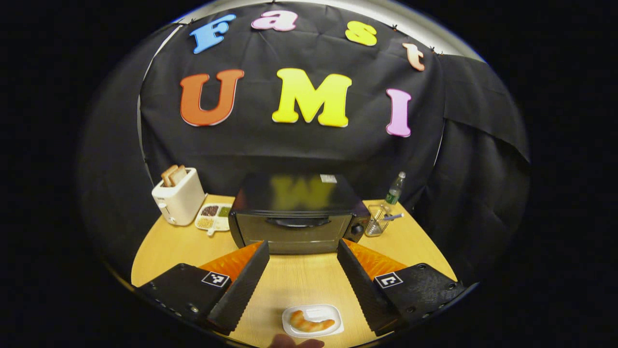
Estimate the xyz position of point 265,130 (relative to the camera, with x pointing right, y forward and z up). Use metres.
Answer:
(-0.181, 0.614, 0.222)

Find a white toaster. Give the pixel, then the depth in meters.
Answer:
[178, 195], 0.344 meters

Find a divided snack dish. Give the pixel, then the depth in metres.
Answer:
[213,217], 0.469 metres

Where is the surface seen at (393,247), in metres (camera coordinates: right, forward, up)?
(0.307, 0.439, -0.292)

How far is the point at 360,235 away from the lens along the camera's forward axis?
361 millimetres

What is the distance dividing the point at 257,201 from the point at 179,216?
29.7 centimetres

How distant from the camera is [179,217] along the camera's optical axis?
1.128ft

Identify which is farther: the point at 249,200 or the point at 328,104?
the point at 328,104

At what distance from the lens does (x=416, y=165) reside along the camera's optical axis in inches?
30.81

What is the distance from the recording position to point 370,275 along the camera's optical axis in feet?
0.249

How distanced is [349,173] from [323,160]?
0.165 m

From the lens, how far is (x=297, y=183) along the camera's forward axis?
1.401 ft

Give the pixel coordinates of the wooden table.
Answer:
(169, 246)

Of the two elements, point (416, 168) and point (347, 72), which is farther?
point (416, 168)

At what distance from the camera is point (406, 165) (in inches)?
30.59

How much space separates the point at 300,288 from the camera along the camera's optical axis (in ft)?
0.972

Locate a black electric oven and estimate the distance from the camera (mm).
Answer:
[297,215], 307 mm

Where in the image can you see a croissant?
[309,326]

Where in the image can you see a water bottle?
(395, 189)

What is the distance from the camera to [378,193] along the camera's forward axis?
849 millimetres

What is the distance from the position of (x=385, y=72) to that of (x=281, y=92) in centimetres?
53.3

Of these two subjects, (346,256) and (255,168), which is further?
(255,168)

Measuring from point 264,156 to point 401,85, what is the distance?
82.2 centimetres
